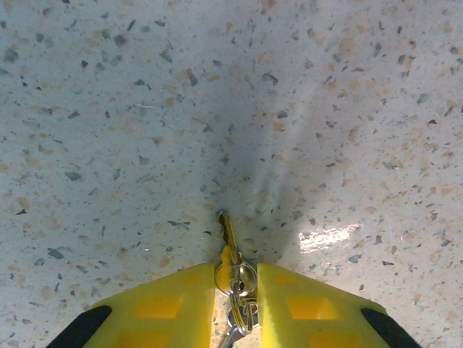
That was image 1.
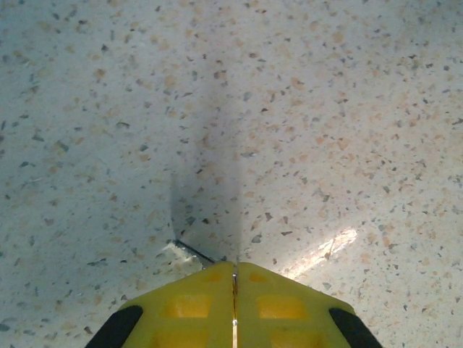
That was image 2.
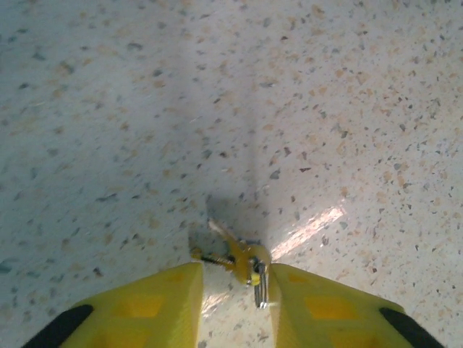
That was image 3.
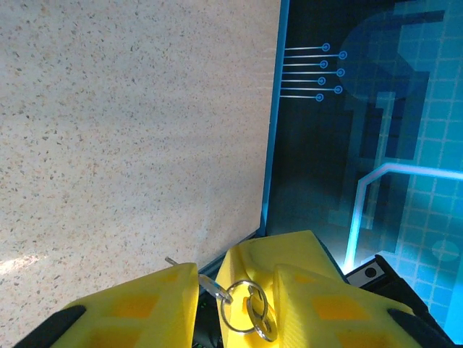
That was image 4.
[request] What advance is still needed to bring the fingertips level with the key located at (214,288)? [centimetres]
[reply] 1.2
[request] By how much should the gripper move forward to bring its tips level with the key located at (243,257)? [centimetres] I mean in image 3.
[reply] 1.0
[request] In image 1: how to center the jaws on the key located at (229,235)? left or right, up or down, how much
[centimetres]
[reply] left 0.2, then up 1.5
